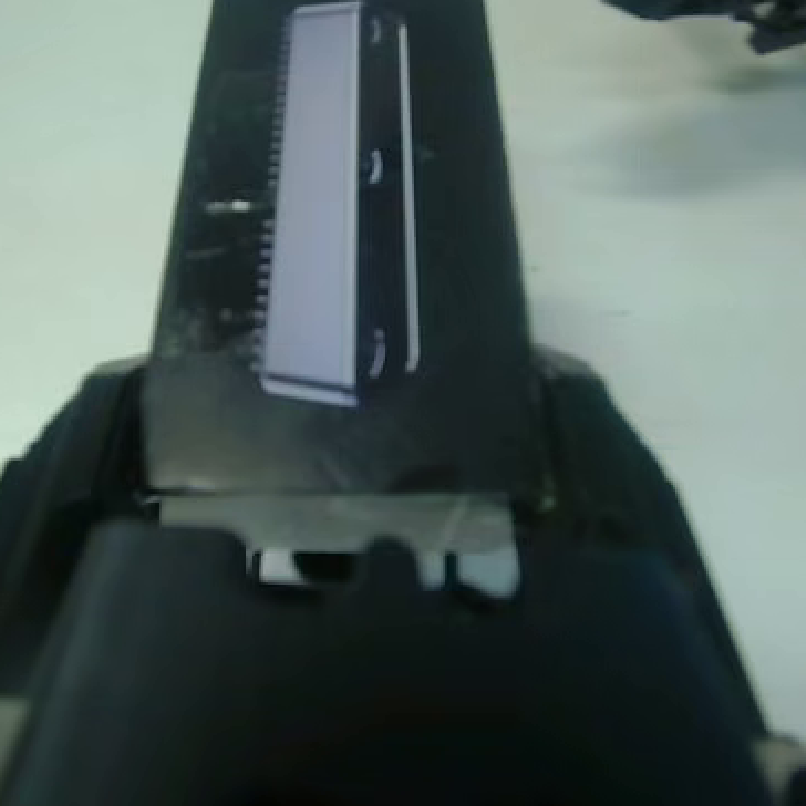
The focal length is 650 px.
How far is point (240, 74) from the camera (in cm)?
11.8
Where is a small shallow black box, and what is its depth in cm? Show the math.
Pixel: (342, 348)
Edges: (173, 235), (514, 235)
Apparent size = 514 - 173 = 341 px
Real size ~ 5.3 cm
Depth = focal length * real size / apparent size = 650 * 5.3 / 341 = 10.1 cm
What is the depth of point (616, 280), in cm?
22.0
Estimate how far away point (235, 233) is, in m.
0.102
